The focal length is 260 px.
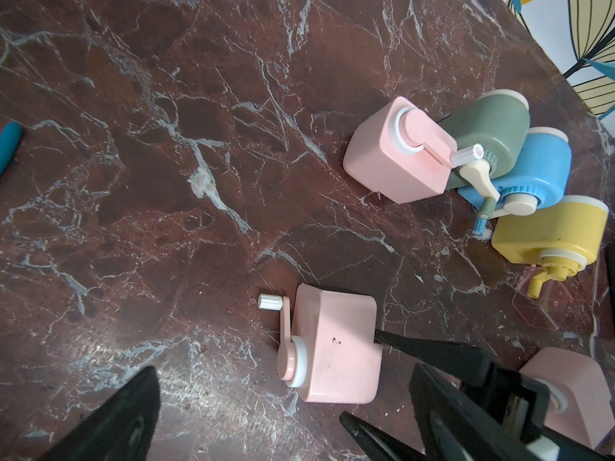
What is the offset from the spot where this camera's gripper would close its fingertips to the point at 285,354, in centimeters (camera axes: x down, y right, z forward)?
(4.0, -1.0, 10.5)

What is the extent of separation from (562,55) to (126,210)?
0.671 meters

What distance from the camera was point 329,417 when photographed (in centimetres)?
24.9

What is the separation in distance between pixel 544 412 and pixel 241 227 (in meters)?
0.228

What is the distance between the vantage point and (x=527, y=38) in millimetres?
417

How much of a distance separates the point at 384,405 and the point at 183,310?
22.1 cm

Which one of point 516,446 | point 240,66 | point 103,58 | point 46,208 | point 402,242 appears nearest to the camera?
point 516,446

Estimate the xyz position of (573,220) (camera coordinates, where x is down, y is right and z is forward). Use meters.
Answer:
(-0.010, 0.274, 0.293)

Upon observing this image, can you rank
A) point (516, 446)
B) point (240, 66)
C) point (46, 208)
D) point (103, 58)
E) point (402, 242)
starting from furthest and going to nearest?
point (402, 242) → point (240, 66) → point (103, 58) → point (46, 208) → point (516, 446)

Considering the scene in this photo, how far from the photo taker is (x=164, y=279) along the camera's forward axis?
19.9cm

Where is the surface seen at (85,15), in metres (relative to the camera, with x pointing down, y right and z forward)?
(-0.158, -0.175, 0.187)

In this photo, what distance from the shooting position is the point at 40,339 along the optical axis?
6.49 inches

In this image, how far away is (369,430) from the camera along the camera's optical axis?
0.672ft

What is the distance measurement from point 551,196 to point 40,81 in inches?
17.82

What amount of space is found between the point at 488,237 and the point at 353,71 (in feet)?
0.847

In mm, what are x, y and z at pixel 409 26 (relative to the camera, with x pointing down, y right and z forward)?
(-232, 122, 324)

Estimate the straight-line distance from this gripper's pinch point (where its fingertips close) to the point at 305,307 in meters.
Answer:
0.118

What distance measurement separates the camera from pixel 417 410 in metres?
0.096

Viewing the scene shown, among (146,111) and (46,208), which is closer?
(46,208)

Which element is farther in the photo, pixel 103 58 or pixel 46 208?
pixel 103 58

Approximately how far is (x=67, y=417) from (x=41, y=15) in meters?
0.277

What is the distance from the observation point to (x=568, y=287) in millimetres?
415

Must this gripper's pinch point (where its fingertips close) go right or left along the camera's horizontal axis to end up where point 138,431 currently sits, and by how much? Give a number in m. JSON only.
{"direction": "left", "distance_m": 0.046}

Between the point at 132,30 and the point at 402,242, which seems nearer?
the point at 132,30

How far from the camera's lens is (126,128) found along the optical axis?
194 millimetres

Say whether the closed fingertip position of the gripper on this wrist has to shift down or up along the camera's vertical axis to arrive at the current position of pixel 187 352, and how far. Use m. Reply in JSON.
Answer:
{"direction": "down", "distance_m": 0.043}

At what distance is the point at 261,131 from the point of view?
0.240 meters
